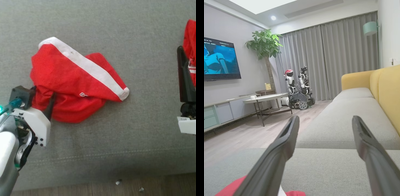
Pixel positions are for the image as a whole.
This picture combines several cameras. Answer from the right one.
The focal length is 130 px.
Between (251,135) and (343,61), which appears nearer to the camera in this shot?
(251,135)

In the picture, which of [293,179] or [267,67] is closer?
[293,179]

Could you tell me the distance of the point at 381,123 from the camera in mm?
732

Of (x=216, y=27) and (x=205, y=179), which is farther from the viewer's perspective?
(x=216, y=27)

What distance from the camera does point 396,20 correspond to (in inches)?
63.73

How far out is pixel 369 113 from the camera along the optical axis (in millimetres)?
949

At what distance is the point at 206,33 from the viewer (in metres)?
2.606

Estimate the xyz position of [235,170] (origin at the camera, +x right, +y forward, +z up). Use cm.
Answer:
(-23.7, 50.0, -26.0)

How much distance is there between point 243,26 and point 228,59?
3.240 ft

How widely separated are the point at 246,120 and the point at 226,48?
4.674ft

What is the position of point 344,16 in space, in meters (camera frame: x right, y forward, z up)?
(1.063, 3.348, 2.015)

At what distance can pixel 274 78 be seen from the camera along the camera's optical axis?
4.061 metres

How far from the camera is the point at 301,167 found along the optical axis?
42.5 centimetres

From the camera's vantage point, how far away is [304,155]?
49.8 cm

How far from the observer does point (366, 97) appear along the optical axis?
5.253ft

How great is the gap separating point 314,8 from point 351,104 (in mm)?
3145

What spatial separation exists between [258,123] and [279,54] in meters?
2.401

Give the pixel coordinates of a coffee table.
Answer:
[266, 99]
